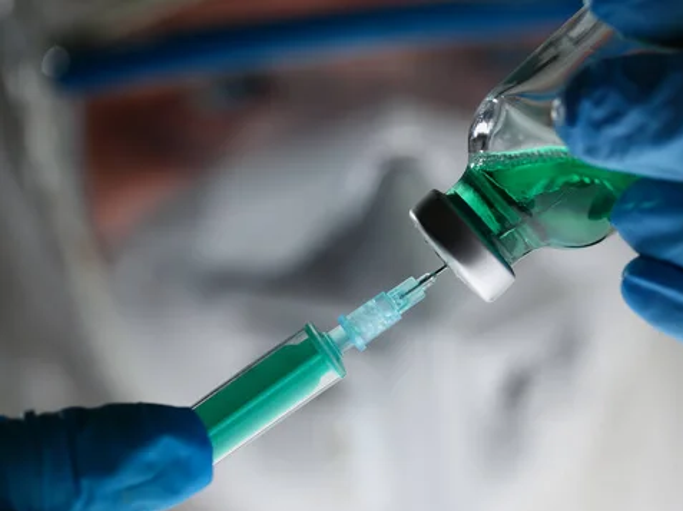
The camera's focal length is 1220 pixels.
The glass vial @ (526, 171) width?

roughly 1.0 inches

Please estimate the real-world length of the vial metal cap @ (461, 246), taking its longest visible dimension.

roughly 0.7 inches

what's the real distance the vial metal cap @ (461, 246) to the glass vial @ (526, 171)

roughly 0.8 inches

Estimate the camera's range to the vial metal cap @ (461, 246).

roughly 7.2 inches

